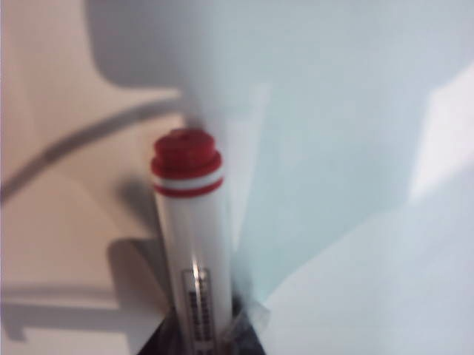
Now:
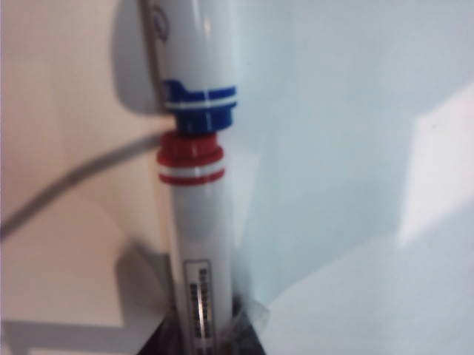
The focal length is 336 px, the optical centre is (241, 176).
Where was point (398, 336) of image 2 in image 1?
[375, 254]
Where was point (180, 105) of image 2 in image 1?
moved
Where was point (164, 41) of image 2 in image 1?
out of view
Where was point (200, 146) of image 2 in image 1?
moved
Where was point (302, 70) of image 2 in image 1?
out of view
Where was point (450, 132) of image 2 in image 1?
out of view
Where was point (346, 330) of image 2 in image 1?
[316, 249]
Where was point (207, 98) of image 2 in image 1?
moved
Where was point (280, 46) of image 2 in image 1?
out of view
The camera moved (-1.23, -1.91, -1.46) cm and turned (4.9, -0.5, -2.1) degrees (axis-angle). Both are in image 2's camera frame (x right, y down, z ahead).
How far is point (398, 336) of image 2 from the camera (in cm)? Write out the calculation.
Match in image 1: (375, 254)
Lens distortion: small
Corrected for the turn = (375, 254) rotated by (-4.9, 0.5, 2.1) degrees = (378, 290)
Disparity in y = 290 − 336 = -46 px
Pixels from centre = 290 − 176 = 114 px
Depth = (focal length × move down − pixels from centre × move ahead) ÷ disparity = (336 × (-1.91) − 114 × (-1.46)) ÷ (-46) = (-641.76 − (-166.44)) ÷ (-46) = -475.32 ÷ (-46) = 10.3 cm
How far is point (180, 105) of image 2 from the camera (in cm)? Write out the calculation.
Match in image 1: it moved, so can't triangulate
Depth ≈ 6.8 cm
